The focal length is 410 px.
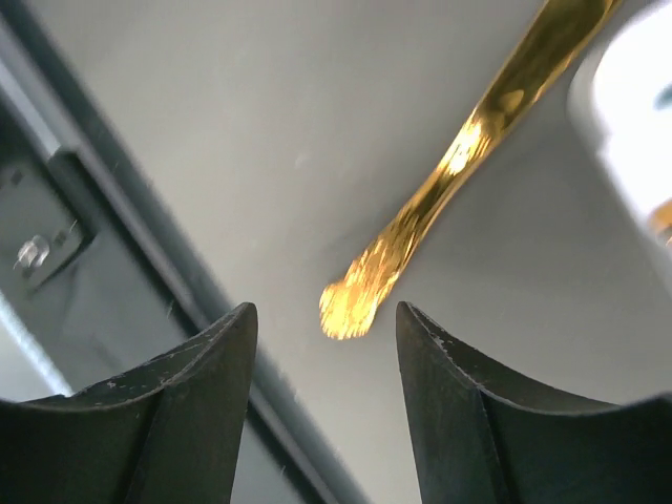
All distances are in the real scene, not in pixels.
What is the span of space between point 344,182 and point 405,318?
0.07m

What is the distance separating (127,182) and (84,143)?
0.03 meters

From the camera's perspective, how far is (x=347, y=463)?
0.724 feet

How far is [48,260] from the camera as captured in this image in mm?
238

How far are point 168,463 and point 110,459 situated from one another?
0.057ft

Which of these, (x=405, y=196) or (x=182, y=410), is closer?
(x=182, y=410)

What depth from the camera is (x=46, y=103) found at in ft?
0.72

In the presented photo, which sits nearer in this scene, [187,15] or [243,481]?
[187,15]

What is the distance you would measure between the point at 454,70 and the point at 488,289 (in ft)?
0.28

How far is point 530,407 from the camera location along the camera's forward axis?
61 millimetres

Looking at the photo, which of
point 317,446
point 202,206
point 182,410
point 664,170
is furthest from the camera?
point 317,446

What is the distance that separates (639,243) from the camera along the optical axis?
0.14 meters

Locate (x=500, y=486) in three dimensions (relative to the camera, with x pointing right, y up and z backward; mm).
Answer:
(26, -36, -64)

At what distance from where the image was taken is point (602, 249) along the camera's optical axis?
0.15 meters

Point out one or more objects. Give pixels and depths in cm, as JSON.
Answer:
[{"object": "gold utensil", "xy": [462, 158], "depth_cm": 15.4}]

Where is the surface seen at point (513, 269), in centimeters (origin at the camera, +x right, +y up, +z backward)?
(7.0, -0.5, -16.2)

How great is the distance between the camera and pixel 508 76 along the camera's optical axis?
5.53 inches

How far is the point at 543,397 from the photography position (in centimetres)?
6.9
